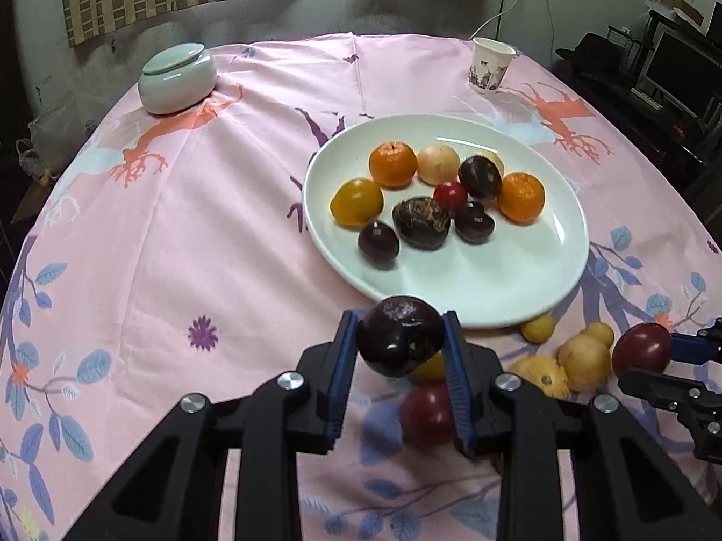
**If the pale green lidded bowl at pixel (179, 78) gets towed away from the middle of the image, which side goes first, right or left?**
left

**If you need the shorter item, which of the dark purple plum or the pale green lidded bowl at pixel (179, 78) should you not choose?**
the pale green lidded bowl

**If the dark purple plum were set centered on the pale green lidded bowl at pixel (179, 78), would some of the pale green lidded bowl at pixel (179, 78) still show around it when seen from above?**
yes

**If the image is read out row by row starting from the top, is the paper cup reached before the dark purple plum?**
yes

